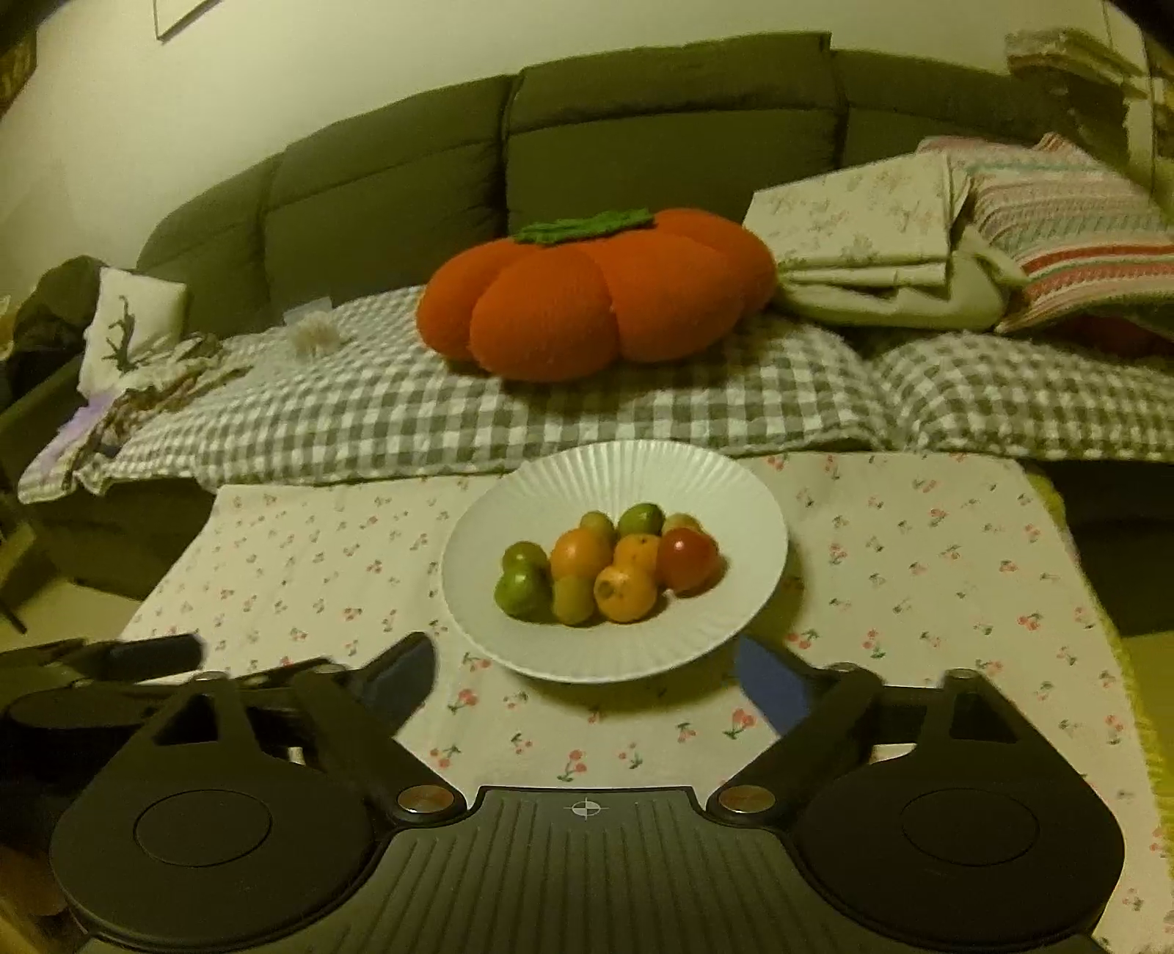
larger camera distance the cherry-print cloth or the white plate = the white plate
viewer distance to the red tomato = 299 mm
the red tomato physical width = 35 mm
